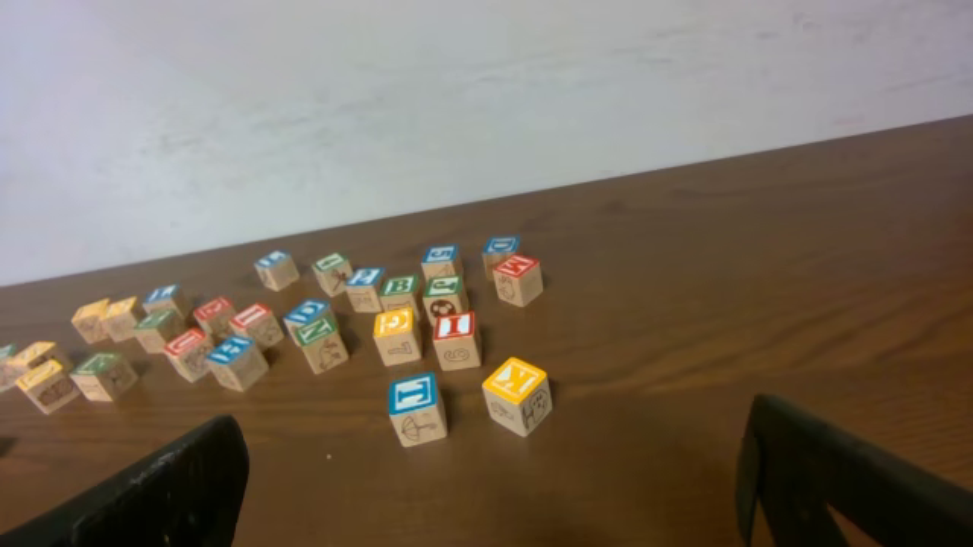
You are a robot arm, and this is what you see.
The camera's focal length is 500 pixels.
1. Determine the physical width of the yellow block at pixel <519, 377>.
0.027 metres
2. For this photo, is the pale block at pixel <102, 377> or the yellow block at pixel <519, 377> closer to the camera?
the yellow block
